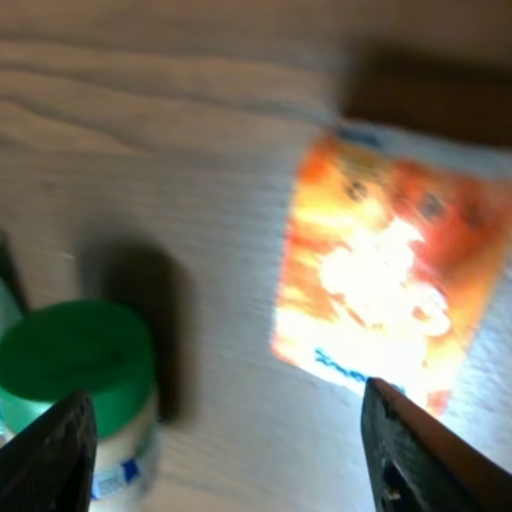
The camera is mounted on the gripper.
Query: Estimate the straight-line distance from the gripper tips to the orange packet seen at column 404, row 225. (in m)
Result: 0.059 m
